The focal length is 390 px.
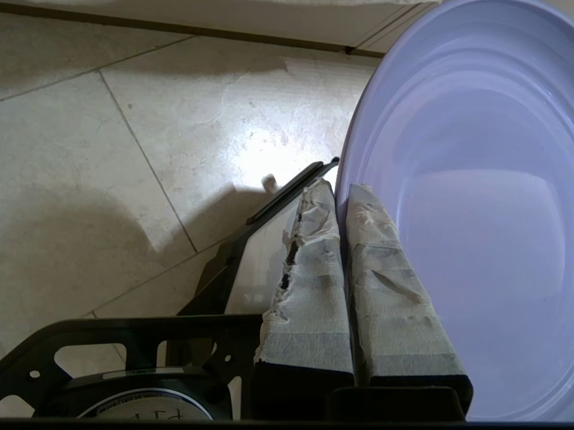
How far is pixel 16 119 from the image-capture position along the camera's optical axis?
568 mm

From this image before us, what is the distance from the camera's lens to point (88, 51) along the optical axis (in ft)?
1.95

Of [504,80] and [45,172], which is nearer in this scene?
[504,80]

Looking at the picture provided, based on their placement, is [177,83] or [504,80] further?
[177,83]

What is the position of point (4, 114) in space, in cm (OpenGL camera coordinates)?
(-39.5, 14.0, -56.3)

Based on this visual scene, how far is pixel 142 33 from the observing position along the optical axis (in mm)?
617

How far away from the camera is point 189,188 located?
2.163 ft

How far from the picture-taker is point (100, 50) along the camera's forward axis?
1.964 feet

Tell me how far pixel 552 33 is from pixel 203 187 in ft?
1.86

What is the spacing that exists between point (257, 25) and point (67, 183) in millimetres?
373

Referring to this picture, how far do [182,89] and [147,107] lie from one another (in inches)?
2.49

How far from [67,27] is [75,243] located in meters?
0.32

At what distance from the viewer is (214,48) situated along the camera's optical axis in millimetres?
658

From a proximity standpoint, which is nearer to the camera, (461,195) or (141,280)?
(461,195)

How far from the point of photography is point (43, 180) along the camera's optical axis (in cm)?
58.3

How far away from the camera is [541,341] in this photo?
17.4cm

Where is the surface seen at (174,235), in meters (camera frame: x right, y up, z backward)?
(-0.185, -0.034, -0.654)

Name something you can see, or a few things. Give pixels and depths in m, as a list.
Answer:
- lavender plate (521,209): 0.177 m
